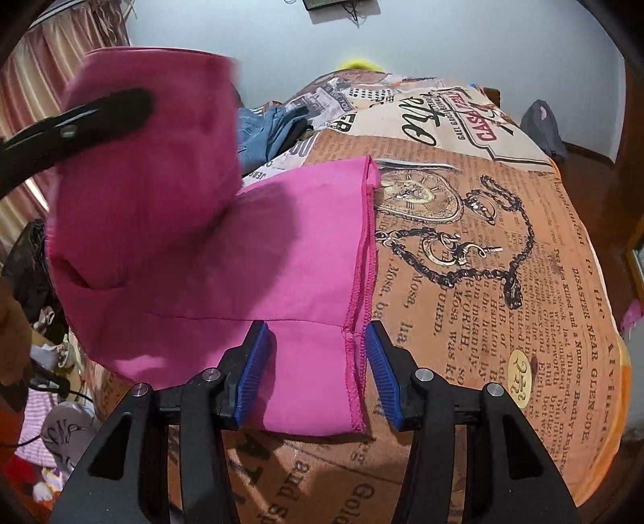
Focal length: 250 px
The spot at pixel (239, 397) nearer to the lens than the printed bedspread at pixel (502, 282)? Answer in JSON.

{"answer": true}

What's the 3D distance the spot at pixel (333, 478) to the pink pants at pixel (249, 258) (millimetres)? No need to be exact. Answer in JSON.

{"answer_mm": 133}

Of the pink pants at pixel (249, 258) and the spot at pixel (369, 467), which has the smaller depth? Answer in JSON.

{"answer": "spot at pixel (369, 467)"}

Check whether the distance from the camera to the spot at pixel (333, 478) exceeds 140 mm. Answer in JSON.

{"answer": false}

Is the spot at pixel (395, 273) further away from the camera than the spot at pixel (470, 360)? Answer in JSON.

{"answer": true}

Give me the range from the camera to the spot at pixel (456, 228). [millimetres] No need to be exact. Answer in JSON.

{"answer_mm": 197}

